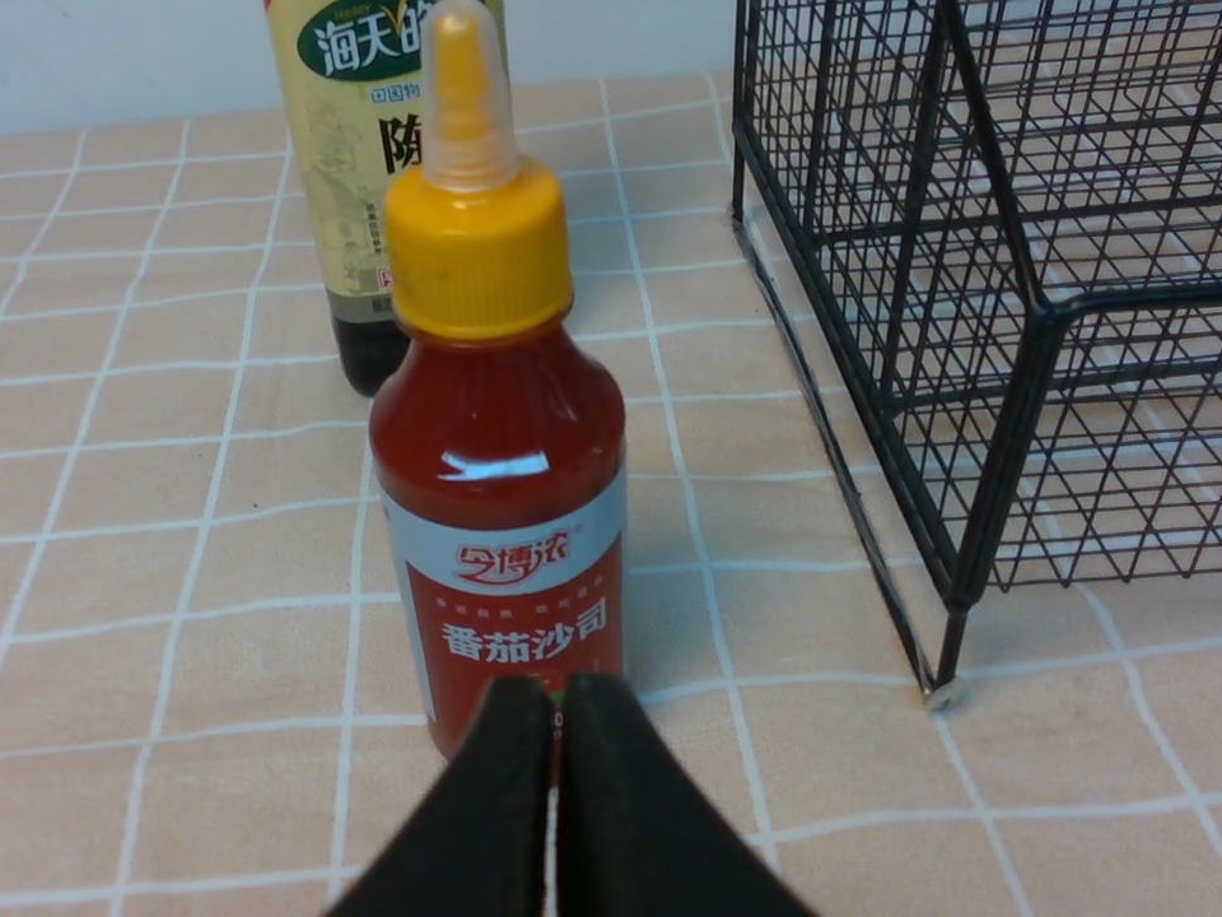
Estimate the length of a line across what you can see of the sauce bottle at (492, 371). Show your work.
True span: about 3.9 cm
Edges: (376, 395), (584, 353)
Apparent span = sqrt((584 - 376)^2 + (395 - 353)^2) = 212 px
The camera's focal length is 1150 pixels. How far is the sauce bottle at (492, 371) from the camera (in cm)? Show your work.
Depth = focal length * true span / apparent span = 1150 * 3.9 / 212 = 21.2 cm
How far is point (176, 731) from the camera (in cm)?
28.7
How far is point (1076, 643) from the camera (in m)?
0.29
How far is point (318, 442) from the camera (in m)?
0.37
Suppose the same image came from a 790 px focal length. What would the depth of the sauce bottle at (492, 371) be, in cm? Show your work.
Depth = focal length * true span / apparent span = 790 * 3.9 / 212 = 14.5 cm
